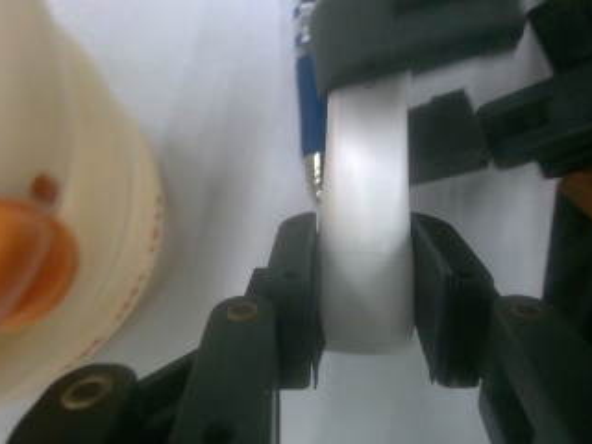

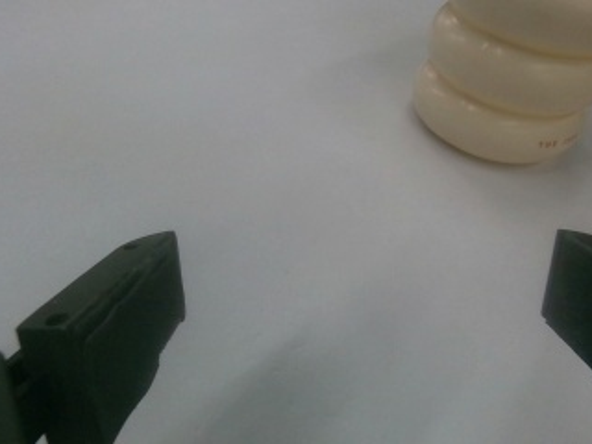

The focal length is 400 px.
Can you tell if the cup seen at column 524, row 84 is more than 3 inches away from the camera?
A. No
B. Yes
B

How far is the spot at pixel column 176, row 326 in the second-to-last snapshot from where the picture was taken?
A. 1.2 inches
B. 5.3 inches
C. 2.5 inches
B

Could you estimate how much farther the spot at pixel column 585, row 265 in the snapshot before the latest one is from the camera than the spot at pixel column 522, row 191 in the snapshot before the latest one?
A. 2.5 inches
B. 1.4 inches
A

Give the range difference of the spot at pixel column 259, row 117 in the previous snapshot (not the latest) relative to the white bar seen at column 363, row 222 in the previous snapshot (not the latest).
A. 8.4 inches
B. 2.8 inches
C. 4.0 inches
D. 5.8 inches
B

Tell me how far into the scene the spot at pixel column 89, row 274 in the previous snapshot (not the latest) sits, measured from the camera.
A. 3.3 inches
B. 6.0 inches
A

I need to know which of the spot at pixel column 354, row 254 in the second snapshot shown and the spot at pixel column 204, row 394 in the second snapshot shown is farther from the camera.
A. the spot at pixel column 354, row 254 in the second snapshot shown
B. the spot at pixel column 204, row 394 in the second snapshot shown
A

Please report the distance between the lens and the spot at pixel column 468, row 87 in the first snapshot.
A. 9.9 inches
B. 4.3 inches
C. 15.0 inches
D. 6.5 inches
D

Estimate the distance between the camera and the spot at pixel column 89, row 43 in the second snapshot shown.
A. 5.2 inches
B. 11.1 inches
B

